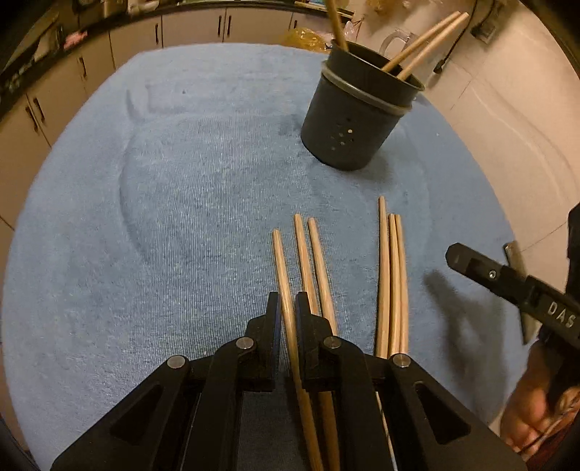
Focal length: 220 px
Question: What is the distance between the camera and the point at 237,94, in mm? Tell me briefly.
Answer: The depth is 216 mm.

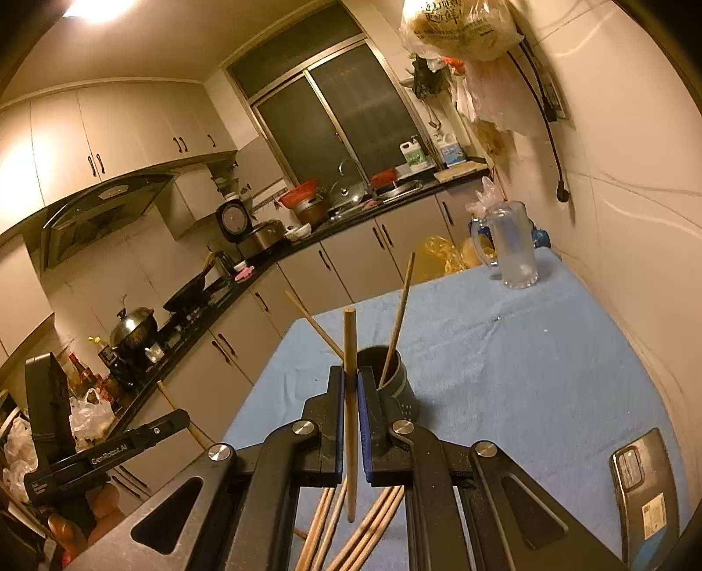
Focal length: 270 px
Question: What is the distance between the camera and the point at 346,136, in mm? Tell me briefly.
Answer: The depth is 1763 mm.

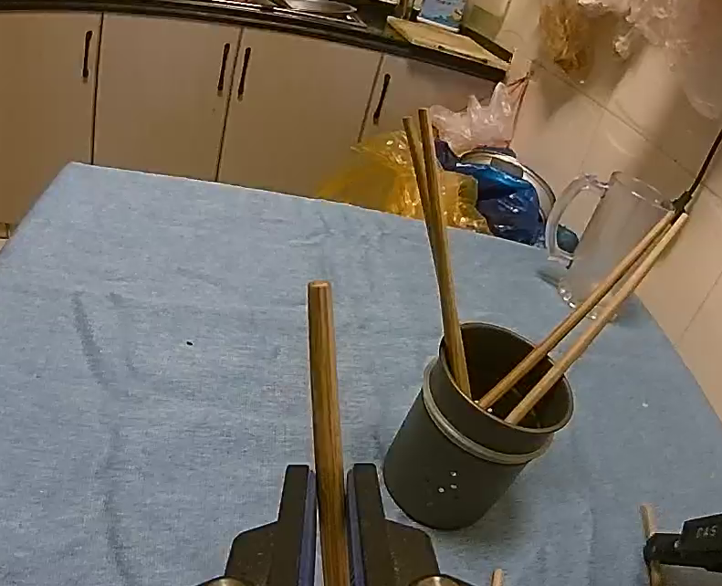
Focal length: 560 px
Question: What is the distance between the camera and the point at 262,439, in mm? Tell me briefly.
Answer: The depth is 333 mm.

